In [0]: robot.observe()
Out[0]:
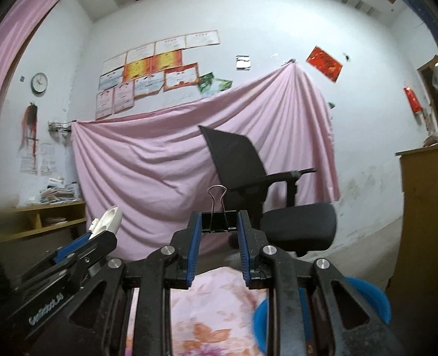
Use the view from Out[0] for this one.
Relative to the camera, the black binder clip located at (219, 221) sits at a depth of 12.3 cm.
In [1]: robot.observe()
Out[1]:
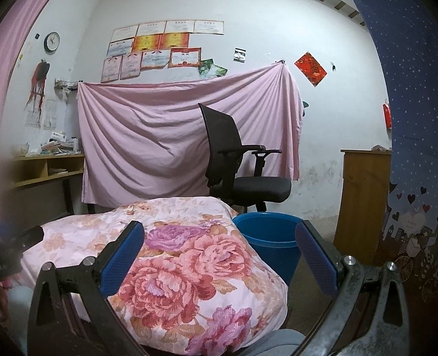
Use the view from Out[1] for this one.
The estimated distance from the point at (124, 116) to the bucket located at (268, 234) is 127.6 cm.
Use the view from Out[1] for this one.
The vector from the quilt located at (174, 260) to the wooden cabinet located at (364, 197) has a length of 84.3 cm.
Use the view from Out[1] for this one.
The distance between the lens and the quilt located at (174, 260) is 26.2 cm.
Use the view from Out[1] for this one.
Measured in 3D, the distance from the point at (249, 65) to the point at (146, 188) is 136.0 cm.
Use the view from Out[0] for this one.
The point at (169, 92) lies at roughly 114.4 cm from the camera.
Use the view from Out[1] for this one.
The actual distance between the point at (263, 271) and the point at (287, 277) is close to 27.7 cm.
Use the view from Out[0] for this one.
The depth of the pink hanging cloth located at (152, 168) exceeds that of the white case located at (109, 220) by 91.6 cm.
